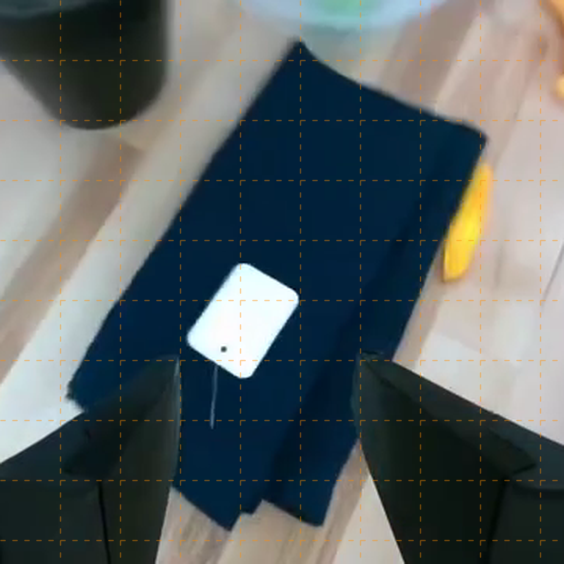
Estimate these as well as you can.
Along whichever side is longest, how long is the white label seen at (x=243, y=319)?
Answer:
Around 5.0 centimetres long.
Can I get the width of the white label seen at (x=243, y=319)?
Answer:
Roughly 3.5 centimetres.
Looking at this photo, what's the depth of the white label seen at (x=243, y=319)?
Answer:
24.3 centimetres from the camera.
